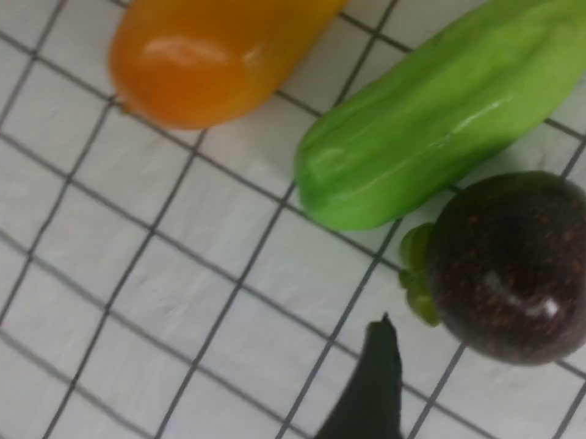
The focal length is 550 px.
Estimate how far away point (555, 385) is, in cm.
22.0
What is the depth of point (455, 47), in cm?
19.5
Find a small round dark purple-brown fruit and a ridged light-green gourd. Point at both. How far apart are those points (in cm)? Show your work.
Small round dark purple-brown fruit: pixel (516, 269), depth ≈ 17.0 cm
Ridged light-green gourd: pixel (445, 110), depth ≈ 19.1 cm
Gap in the image plane ≈ 5.6 cm
Depth gap = 19.1 - 17.0 = 2.1 cm
Straight-line distance = sqrt(gap in the image plane^2 + depth gap^2) = sqrt(5.6^2 + 2.1^2) = 6.0 cm
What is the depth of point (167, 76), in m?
0.202
